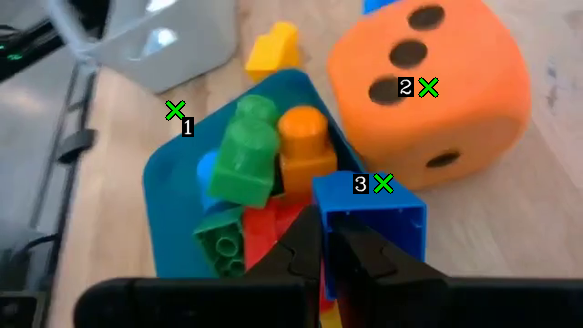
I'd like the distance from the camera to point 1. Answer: 31.5 cm
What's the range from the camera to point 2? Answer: 12.7 cm
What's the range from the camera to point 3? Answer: 10.7 cm
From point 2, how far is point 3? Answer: 5.3 cm
